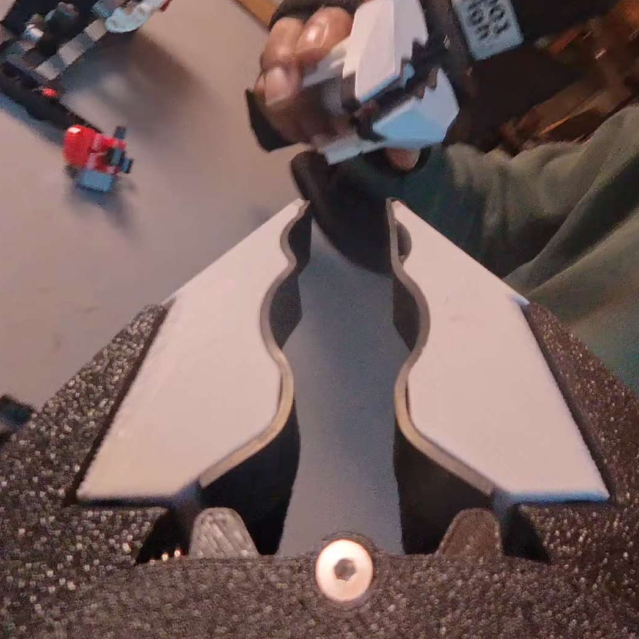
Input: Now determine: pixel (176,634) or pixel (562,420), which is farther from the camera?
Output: pixel (562,420)
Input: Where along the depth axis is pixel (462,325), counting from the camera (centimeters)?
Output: approximately 9.0 centimetres
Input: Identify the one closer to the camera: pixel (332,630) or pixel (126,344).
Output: pixel (332,630)
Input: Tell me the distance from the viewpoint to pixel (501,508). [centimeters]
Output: approximately 6.6 centimetres
